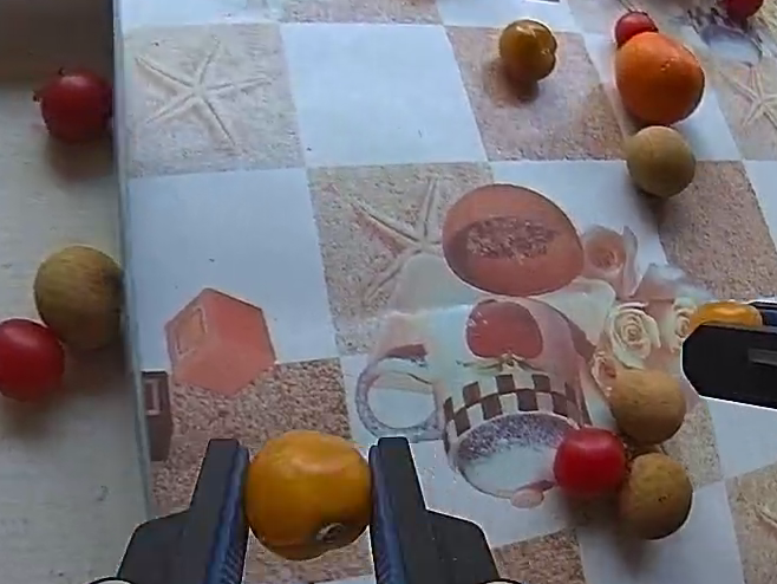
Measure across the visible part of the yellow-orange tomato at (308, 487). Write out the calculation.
Actual size: about 2.1 cm
Edge pixels: (308, 430), (308, 558)
Apparent size = 558 - 430 = 128 px
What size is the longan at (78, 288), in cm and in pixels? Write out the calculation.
Actual size: about 2.8 cm
Edge pixels: (78, 245), (78, 352)
Apparent size = 352 - 245 = 107 px
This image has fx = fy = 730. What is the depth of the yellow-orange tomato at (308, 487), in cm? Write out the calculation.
Distance = focal length * actual size / apparent size = 730 * 2.1 / 128 = 12.0 cm
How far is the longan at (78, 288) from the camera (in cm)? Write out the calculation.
Distance = focal length * actual size / apparent size = 730 * 2.8 / 107 = 19.1 cm
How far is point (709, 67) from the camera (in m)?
0.297
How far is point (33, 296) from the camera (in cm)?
18.3
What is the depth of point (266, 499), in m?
0.112
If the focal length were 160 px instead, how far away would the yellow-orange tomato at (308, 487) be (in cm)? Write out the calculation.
Distance = focal length * actual size / apparent size = 160 * 2.1 / 128 = 2.6 cm
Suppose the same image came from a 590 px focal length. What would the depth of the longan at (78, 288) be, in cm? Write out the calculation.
Distance = focal length * actual size / apparent size = 590 * 2.8 / 107 = 15.4 cm
